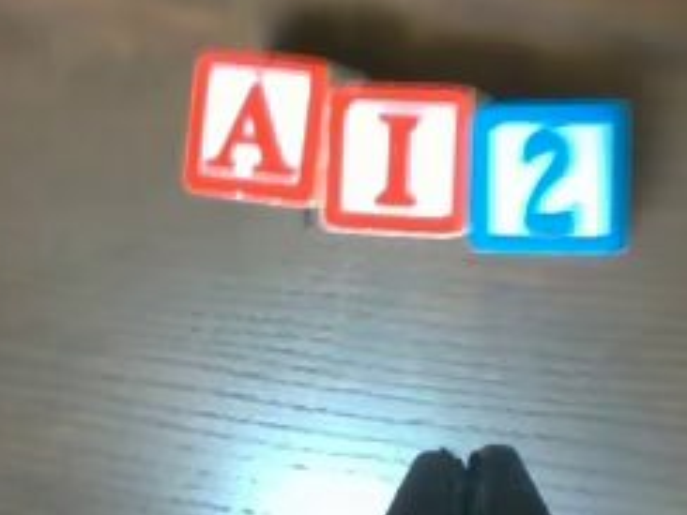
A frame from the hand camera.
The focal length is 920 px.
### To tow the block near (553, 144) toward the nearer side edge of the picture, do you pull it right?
yes

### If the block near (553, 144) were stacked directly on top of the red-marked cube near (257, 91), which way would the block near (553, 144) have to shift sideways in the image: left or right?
left

